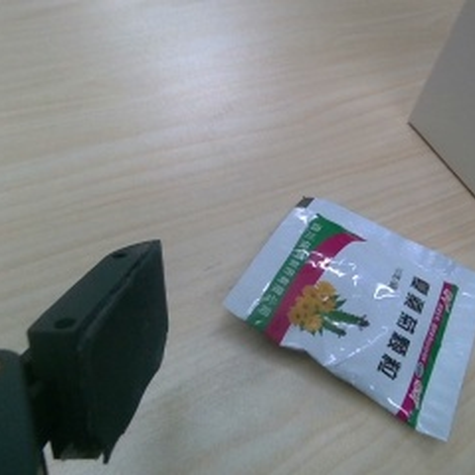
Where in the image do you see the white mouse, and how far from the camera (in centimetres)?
Not in the image
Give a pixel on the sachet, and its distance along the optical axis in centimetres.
(361, 315), 15.4 cm
